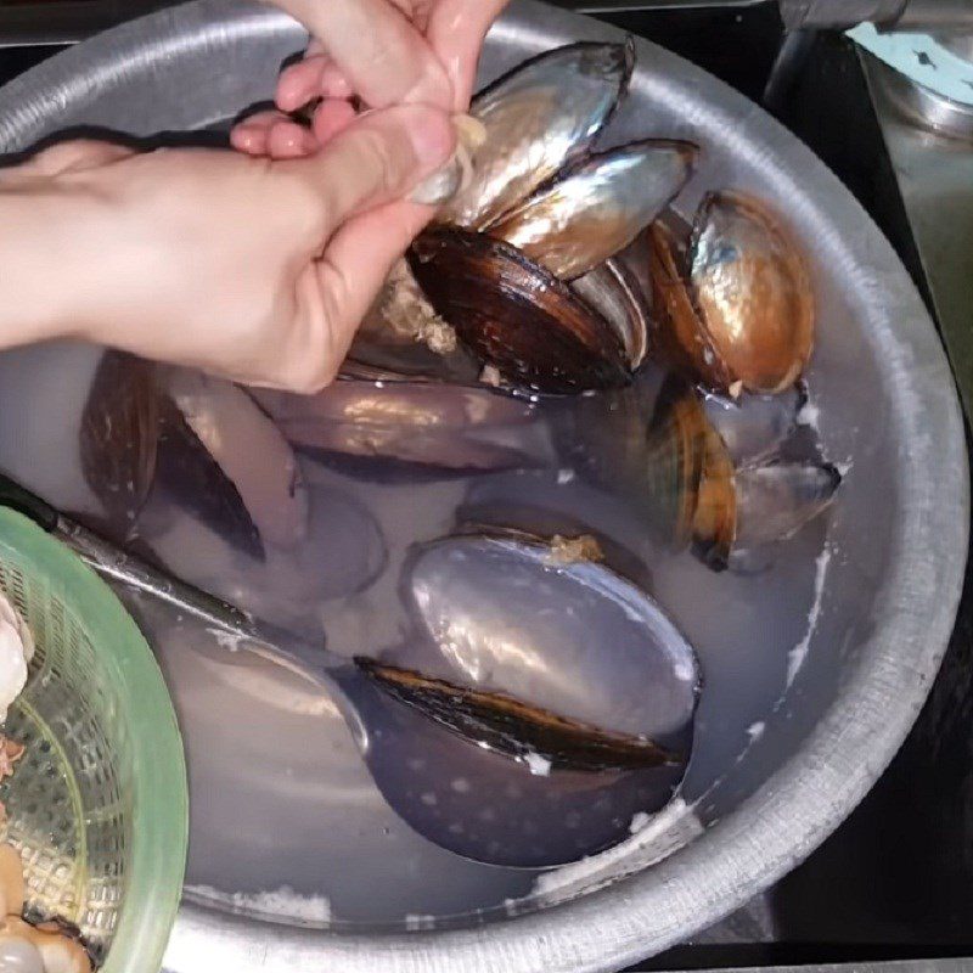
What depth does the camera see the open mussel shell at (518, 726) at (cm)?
74.7 cm
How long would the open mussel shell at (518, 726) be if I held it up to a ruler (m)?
0.160 m
